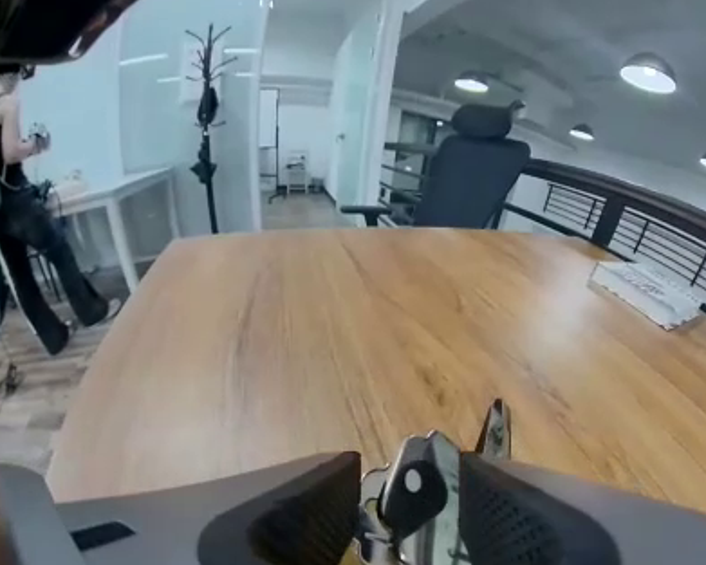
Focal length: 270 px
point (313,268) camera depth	13.9 inches
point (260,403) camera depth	6.7 inches
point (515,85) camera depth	172.2 inches
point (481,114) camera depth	39.1 inches
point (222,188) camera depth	101.6 inches
